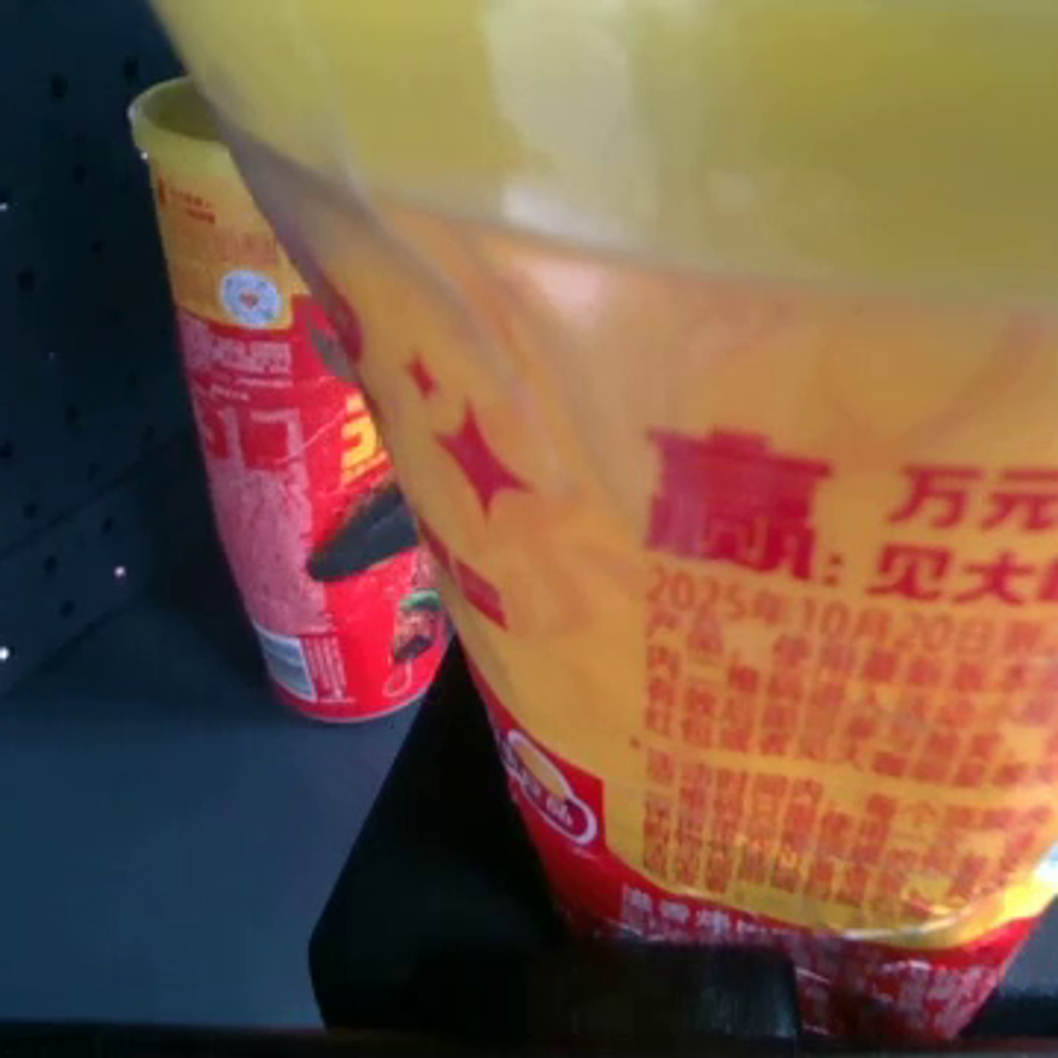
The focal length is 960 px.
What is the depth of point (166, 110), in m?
0.203
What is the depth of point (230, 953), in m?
0.251
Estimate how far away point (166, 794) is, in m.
0.279
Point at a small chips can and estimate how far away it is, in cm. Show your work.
Pixel: (292, 504)
Edges: (158, 85), (380, 714)
Span in the image = √((380 - 158)² + (714 - 85)²) = 667 px
Physical span ≈ 18.5 cm
Distance from the camera = focal length · physical span / span in the image = 960 · 18.5 / 667 = 26.6 cm
